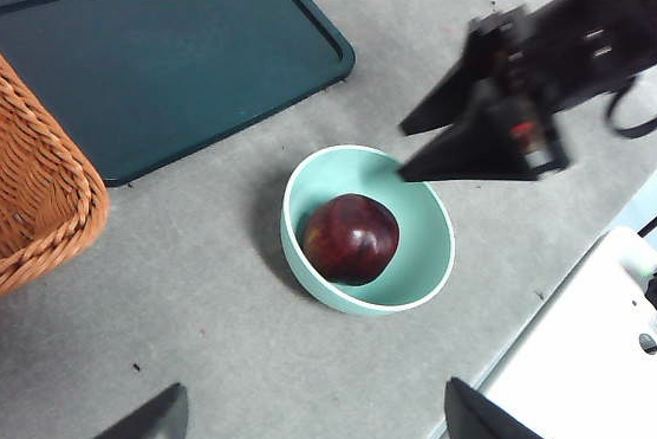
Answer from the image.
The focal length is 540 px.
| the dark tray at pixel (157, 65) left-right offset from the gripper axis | Left 0.120 m |
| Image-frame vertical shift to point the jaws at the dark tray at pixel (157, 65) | Up |
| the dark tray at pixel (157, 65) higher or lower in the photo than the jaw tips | Higher |
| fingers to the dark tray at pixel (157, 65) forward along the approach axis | 0.319 m |
